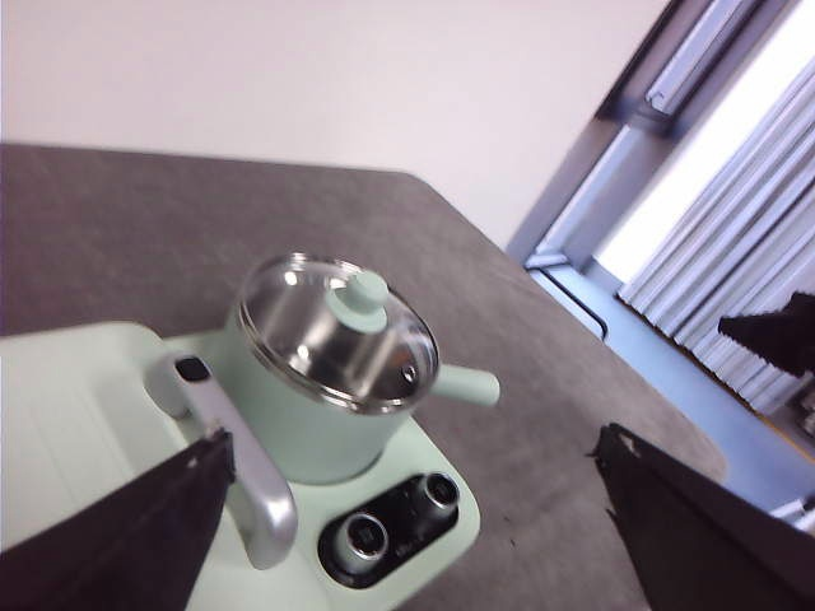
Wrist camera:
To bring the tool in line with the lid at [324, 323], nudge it left.
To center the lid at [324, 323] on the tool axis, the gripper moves 0.06m left and 0.08m down.
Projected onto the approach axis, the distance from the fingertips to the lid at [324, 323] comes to 0.26m.
